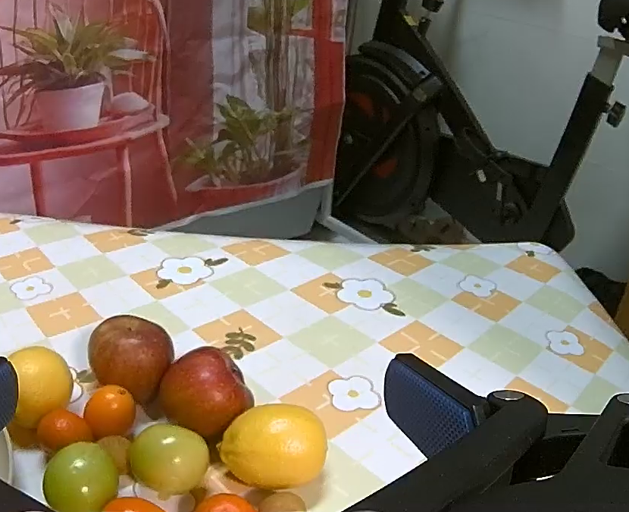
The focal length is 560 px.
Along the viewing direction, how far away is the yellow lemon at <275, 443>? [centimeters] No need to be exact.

Roughly 32 centimeters.

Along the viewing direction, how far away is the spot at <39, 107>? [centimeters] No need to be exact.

Roughly 92 centimeters.

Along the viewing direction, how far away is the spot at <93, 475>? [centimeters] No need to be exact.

Roughly 29 centimeters.

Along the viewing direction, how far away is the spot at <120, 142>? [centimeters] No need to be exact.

Roughly 107 centimeters.

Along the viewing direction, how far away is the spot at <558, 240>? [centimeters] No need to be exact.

Roughly 125 centimeters.

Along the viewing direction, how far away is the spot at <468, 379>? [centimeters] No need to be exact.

Roughly 45 centimeters.

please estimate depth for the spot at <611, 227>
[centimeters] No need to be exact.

It's 134 centimeters away.

